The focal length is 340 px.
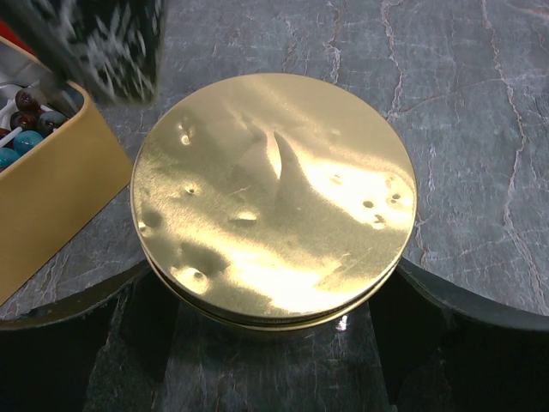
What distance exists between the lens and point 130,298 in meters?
0.09

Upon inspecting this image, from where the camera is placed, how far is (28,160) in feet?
0.39

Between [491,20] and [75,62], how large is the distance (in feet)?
0.91

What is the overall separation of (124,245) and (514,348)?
5.97 inches

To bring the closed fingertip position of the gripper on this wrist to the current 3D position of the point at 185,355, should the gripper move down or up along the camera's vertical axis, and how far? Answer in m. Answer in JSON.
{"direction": "down", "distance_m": 0.041}

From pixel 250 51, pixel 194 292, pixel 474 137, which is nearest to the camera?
pixel 194 292

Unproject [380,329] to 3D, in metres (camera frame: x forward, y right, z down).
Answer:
(0.128, 0.039, 0.047)

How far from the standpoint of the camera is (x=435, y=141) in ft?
0.61

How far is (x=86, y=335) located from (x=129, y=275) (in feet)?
0.11

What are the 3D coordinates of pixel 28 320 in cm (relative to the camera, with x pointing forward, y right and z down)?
(6.8, -5.1, 2.3)

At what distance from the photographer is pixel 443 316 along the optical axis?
0.08 meters

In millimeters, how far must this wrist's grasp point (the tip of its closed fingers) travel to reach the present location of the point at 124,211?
78

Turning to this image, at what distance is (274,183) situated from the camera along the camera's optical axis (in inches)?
3.70

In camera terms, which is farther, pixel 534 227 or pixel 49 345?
pixel 534 227

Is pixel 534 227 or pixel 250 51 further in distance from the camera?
pixel 250 51

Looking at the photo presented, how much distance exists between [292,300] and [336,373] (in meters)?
0.07

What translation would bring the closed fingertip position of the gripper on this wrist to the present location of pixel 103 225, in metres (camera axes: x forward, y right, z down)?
(0.013, -0.084, -0.010)

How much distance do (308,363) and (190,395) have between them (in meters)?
0.05

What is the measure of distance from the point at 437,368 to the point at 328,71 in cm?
18.1

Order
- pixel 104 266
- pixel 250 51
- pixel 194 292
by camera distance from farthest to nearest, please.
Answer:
pixel 250 51
pixel 104 266
pixel 194 292

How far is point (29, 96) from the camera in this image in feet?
0.59

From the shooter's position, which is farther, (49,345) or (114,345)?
(114,345)

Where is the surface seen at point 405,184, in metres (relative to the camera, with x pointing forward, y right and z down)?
(0.095, 0.035, -0.007)

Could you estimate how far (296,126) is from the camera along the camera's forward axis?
0.338 ft

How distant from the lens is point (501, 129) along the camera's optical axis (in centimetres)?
19.0

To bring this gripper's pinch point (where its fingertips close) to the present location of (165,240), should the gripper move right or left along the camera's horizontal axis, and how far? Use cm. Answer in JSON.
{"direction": "left", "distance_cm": 2.8}

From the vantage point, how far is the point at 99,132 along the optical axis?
0.14 m
